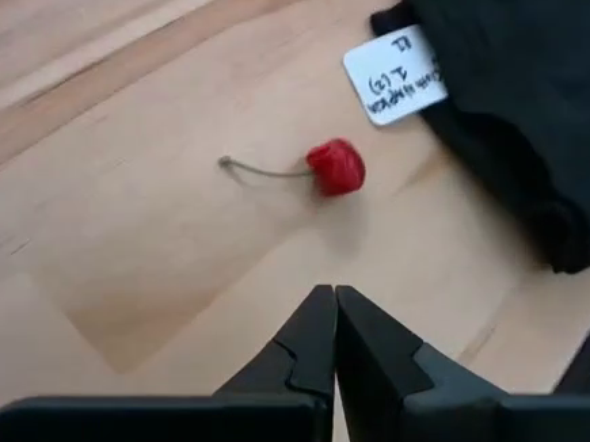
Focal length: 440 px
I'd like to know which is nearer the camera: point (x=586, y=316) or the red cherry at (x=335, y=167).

red cherry at (x=335, y=167)

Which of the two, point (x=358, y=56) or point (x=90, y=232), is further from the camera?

point (x=358, y=56)

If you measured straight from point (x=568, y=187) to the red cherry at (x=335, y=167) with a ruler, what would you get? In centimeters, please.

10.5

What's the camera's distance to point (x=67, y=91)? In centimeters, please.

14.7

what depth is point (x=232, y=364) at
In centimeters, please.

15.5

